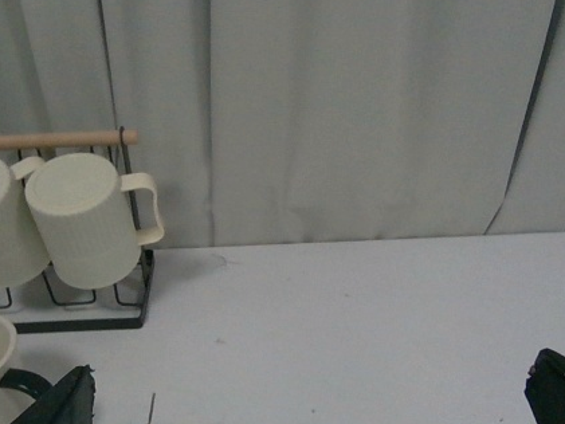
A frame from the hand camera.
(1) Quick one: depth of the point at (122,396), in centimetres?
Solution: approximately 42.8 centimeters
(2) Okay, the point at (65,207) versus the point at (220,362): which one's closer to the camera?
Solution: the point at (65,207)
(3) Compare the point at (485,179) with the point at (55,365): which one is closer to the camera?
Solution: the point at (55,365)
(4) Which is nearer to us in this shot, the point at (389,400) or the point at (509,46)?
Solution: the point at (389,400)
